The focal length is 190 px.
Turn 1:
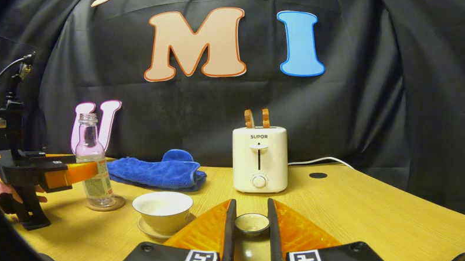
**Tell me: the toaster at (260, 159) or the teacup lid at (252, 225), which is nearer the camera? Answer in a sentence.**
That would be the teacup lid.

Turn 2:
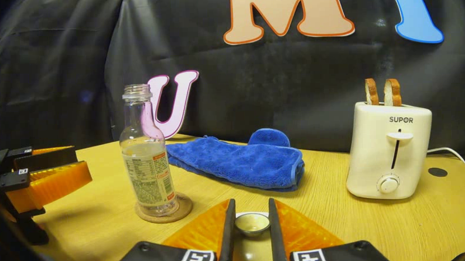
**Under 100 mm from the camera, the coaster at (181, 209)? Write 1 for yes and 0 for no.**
0

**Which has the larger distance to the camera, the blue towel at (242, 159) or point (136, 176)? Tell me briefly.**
the blue towel at (242, 159)

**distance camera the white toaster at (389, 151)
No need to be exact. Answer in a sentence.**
It's 199 mm away.

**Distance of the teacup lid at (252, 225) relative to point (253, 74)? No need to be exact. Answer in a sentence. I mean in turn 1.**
That's roughly 577 mm.

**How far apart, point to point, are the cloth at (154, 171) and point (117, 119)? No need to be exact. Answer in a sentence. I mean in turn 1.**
They're about 389 mm apart.

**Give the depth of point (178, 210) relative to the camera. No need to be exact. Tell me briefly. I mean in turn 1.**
Approximately 254 mm.

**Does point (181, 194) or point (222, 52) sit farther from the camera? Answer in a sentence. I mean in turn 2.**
Point (222, 52) is deeper.

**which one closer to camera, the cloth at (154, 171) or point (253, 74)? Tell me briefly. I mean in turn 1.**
Closer: the cloth at (154, 171)

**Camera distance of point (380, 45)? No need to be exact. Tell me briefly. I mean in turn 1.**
Around 525 mm.

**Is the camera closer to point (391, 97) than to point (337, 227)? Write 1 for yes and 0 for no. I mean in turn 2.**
0

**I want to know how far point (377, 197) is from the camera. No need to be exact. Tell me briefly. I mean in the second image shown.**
About 216 mm.

